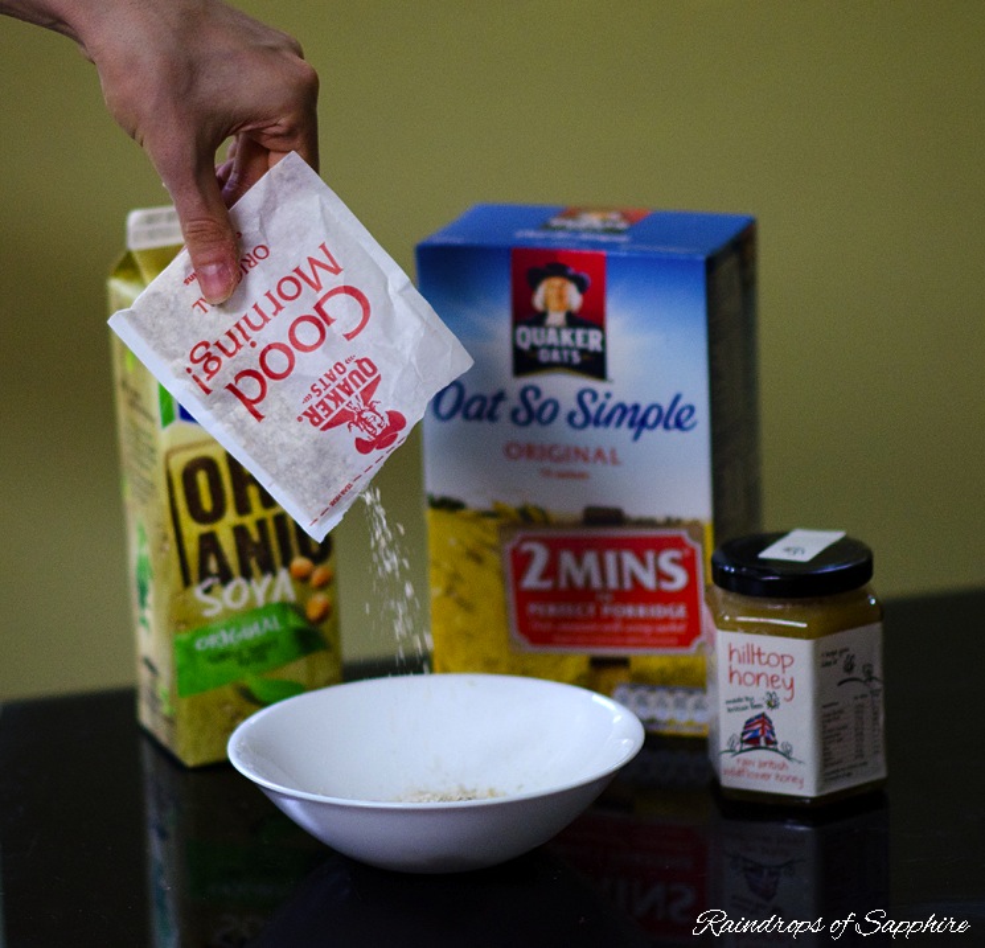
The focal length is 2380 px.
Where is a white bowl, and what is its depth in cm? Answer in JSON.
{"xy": [435, 766], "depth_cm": 94.6}
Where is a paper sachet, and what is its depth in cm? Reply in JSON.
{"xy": [298, 348], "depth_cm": 87.9}
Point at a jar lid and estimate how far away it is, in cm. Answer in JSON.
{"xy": [792, 565], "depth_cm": 90.8}
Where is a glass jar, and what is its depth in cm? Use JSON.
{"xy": [795, 668], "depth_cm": 90.1}
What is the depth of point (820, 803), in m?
0.921
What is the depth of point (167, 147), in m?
0.848
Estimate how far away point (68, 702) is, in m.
1.088
